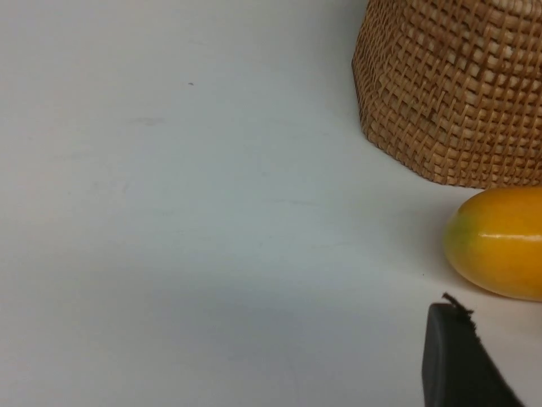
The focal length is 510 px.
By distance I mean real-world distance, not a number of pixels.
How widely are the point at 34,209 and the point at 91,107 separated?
8.7cm

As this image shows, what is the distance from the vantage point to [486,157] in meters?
0.30

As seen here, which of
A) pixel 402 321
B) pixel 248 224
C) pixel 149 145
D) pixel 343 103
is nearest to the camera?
pixel 402 321

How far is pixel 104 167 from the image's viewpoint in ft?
0.93

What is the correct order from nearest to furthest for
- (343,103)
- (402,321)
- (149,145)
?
(402,321)
(149,145)
(343,103)

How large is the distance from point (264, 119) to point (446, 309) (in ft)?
0.82

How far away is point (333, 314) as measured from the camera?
23.9cm

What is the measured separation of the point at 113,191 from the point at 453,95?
0.19 m

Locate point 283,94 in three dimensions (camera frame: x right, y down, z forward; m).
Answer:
(0.009, -0.077, 0.363)

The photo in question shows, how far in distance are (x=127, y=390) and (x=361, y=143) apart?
212 mm

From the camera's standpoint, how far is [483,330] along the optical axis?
24.6 centimetres

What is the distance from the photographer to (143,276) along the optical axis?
23.8 centimetres

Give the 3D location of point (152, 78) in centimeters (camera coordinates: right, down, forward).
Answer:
(-7.9, -8.3, 34.9)

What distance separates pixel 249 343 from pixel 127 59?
22.8 centimetres

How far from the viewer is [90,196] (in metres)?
0.27

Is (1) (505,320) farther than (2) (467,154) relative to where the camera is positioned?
No

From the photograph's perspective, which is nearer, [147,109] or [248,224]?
[248,224]

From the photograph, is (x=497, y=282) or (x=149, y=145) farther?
(x=149, y=145)

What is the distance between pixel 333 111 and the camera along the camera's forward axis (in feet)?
1.18

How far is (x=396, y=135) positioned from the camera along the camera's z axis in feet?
1.05

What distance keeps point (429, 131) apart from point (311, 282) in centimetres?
12.4

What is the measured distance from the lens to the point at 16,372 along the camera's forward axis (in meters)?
0.20

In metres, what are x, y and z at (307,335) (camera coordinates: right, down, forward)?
(0.017, 0.060, 0.229)
